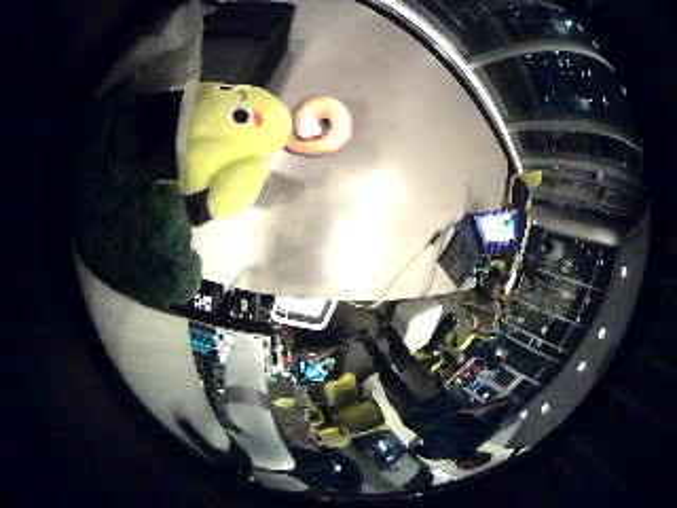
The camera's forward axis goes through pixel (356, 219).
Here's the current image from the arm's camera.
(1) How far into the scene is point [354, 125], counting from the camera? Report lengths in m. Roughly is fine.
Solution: Estimated at 0.36 m.
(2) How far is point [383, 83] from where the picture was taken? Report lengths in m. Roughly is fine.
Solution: It's about 0.37 m away.
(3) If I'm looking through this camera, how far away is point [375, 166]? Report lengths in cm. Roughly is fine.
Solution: Somewhere near 40 cm.
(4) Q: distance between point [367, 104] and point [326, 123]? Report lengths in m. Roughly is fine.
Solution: My estimate is 0.12 m.
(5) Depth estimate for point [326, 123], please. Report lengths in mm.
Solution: That's 332 mm.
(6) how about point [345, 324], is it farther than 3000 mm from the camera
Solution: No.
